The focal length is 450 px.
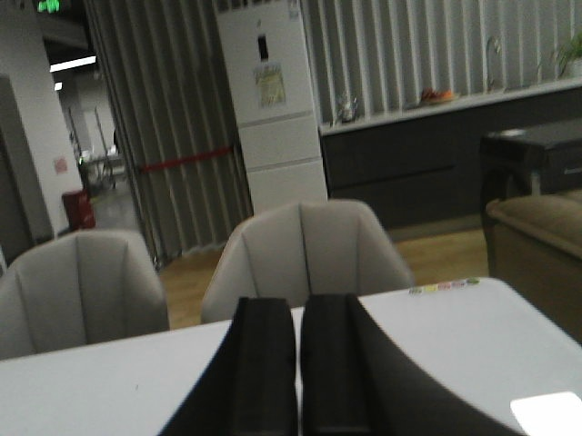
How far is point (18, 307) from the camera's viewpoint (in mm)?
1146

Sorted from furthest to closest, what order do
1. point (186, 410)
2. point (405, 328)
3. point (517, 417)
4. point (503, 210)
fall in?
point (503, 210)
point (405, 328)
point (517, 417)
point (186, 410)

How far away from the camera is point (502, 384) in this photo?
0.615m

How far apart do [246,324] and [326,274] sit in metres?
0.956

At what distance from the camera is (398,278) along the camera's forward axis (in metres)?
0.953

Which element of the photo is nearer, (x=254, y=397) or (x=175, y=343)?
(x=254, y=397)

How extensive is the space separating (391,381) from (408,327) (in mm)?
780

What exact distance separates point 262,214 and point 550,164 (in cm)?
111.2

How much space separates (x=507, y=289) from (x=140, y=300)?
82.4 cm

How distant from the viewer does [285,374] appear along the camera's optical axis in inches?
3.26

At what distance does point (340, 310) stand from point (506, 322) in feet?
2.517

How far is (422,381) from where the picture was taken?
0.077 meters

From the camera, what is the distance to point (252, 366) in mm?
83

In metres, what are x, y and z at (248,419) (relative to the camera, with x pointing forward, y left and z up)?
(0.071, 0.006, -0.033)

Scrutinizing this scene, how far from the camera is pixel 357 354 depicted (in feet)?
0.290

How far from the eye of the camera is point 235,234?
1.111m

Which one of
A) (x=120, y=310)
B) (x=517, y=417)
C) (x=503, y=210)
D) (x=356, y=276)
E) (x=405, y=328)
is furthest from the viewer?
(x=503, y=210)

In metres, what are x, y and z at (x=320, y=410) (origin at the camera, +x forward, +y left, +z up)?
(0.078, -0.006, -0.035)

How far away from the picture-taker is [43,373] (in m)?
0.932

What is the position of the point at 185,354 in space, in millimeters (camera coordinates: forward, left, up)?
(881, 202, -289)

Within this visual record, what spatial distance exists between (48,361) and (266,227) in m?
0.556

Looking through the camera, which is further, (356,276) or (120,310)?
(120,310)

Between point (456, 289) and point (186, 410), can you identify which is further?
point (456, 289)
